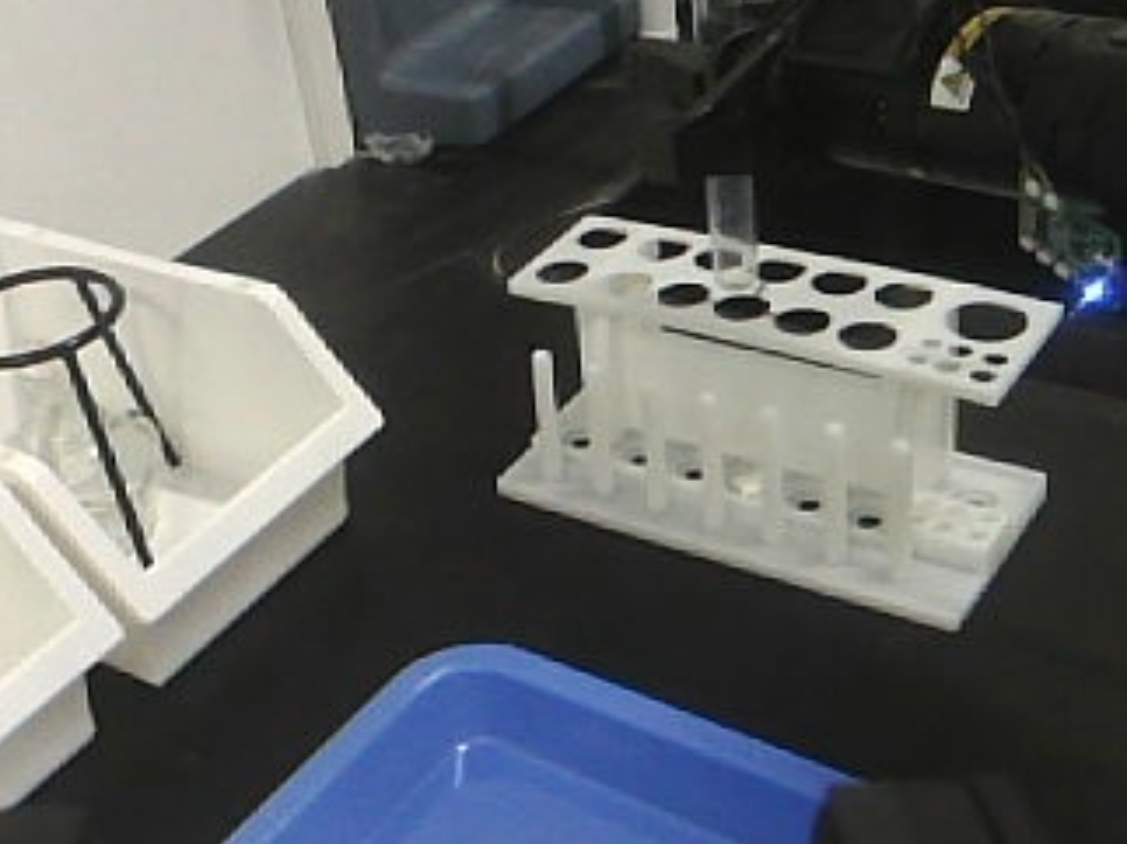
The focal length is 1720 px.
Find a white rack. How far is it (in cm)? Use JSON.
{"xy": [778, 397], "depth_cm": 69.8}
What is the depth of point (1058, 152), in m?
0.51
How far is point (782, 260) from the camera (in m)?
0.73
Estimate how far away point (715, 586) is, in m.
0.72
